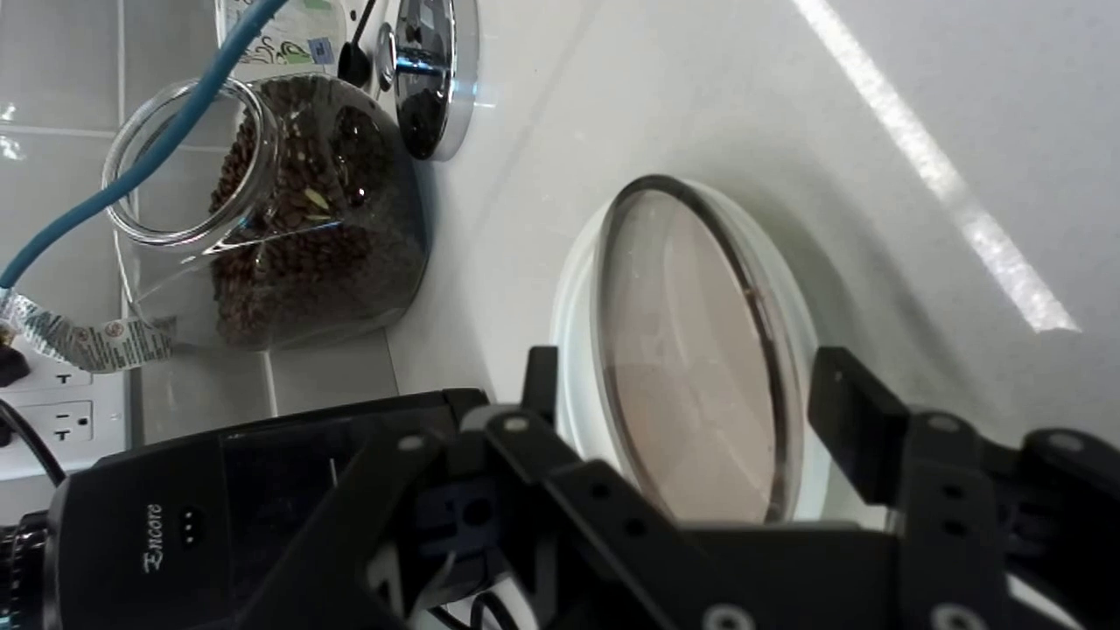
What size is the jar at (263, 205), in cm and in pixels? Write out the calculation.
Physical size ~ 19.2 cm
Edge pixels: (239, 82), (292, 343)
Size in the image = sqrt((292 - 239)**2 + (343 - 82)**2) = 266 px
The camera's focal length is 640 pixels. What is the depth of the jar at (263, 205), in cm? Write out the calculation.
Depth = focal length * physical size / size in the image = 640 * 19.2 / 266 = 46.2 cm
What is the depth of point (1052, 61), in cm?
13.6
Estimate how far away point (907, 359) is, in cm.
16.7
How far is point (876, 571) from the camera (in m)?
0.087
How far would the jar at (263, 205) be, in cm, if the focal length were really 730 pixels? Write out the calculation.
Depth = focal length * physical size / size in the image = 730 * 19.2 / 266 = 52.7 cm
